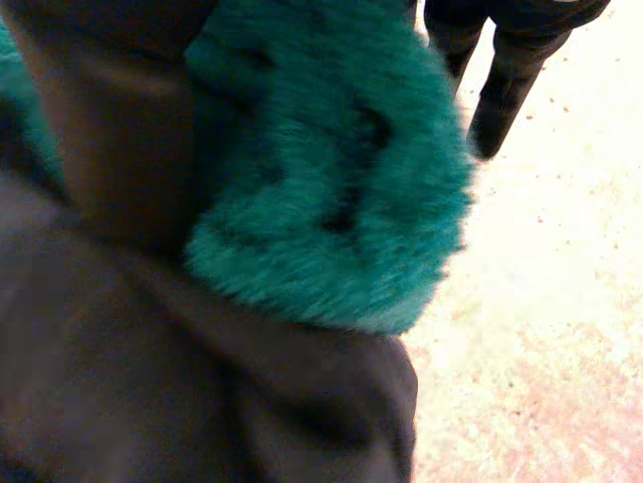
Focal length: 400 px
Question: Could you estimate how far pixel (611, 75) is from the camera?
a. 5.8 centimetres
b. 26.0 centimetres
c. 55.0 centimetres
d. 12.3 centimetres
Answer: c

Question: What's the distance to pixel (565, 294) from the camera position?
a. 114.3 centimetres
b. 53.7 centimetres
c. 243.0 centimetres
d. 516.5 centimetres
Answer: b

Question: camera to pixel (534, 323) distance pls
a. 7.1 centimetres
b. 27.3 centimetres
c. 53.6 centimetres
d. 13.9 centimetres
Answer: c

